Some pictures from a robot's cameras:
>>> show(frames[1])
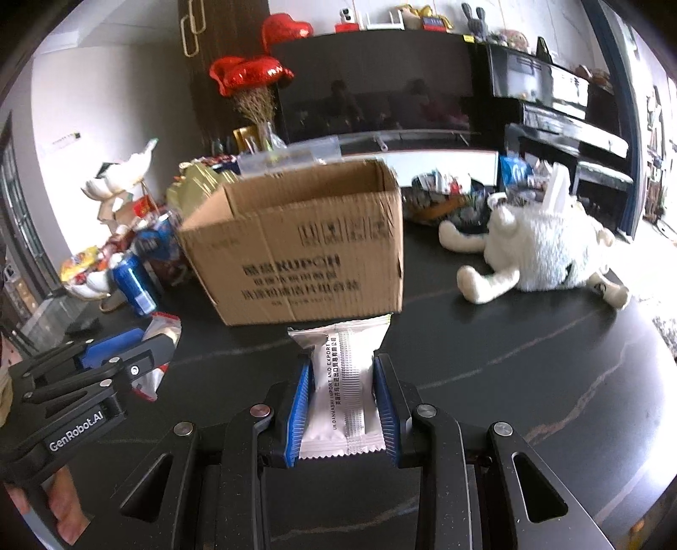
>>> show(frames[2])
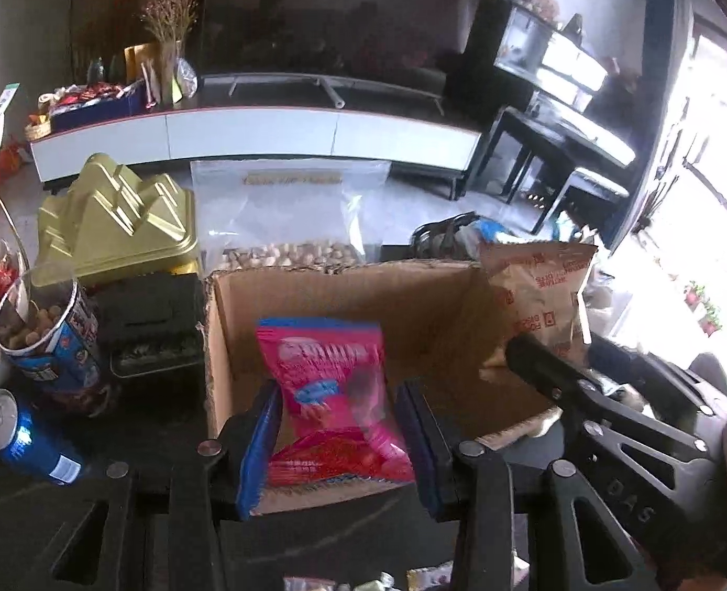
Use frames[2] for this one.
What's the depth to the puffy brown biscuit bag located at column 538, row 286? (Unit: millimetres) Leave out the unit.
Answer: 137
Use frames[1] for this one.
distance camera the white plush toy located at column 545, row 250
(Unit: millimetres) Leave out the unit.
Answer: 252
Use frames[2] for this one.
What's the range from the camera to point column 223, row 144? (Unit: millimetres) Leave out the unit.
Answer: 1026
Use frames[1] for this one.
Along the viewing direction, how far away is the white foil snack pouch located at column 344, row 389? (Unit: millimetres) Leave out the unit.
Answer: 110
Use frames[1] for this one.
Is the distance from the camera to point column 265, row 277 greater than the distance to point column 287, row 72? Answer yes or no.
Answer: no
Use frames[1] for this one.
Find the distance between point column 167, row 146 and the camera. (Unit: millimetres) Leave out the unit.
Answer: 2104
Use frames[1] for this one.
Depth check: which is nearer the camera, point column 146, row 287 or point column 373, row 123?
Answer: point column 146, row 287
